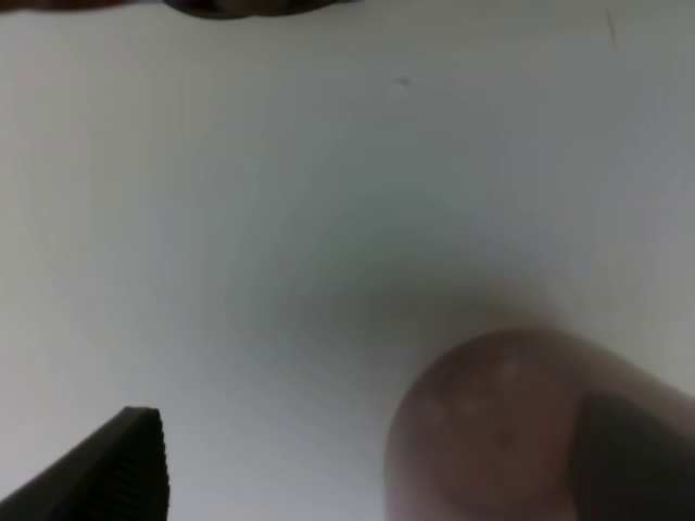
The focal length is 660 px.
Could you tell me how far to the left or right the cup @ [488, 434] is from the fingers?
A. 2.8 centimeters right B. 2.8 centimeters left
A. 2.8 centimeters right
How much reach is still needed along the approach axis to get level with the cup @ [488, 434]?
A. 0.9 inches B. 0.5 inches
A. 0.9 inches
